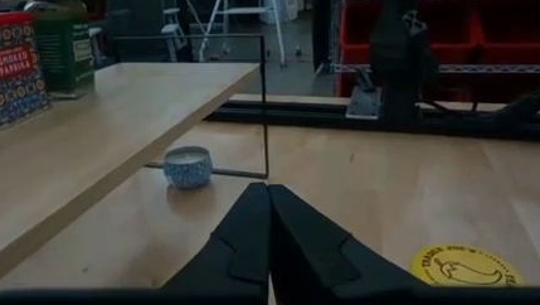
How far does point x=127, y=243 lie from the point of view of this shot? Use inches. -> 16.0 inches.
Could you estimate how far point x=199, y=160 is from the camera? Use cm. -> 50.7 centimeters.
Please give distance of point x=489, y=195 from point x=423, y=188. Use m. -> 0.067 meters.
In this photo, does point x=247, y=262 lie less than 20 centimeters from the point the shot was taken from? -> Yes.
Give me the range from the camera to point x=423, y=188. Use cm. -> 49.9 centimeters.
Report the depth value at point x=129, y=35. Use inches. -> 121.2 inches.
